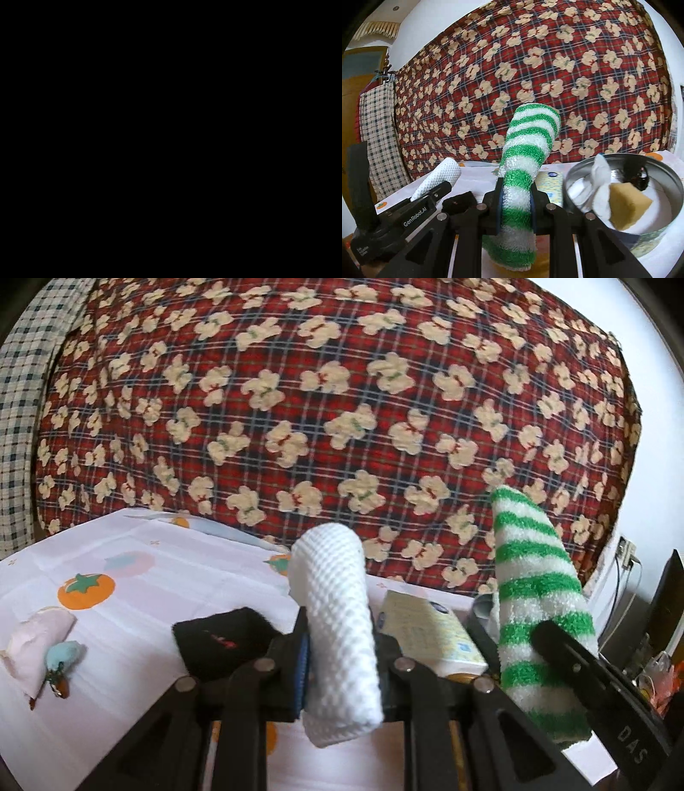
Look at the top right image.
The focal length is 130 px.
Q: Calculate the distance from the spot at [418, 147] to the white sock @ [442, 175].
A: about 80 centimeters
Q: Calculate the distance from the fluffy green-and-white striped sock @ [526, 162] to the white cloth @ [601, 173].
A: about 21 centimeters
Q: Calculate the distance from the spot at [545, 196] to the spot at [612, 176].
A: about 31 centimeters
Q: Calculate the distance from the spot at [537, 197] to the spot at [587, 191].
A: about 20 centimeters
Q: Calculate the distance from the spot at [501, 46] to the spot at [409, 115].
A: about 82 centimeters
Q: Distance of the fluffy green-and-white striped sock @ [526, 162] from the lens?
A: about 11 centimeters
